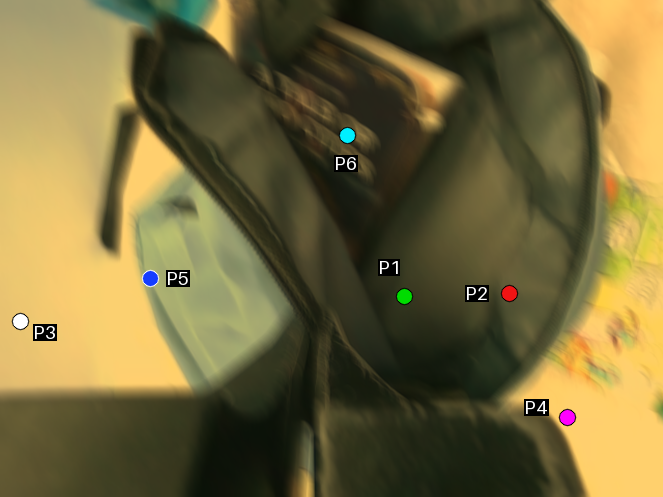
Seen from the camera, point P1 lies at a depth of 30 centimetres.
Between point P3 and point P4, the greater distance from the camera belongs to point P3.
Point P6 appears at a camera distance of 24 centimetres.
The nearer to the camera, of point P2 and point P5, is point P2.
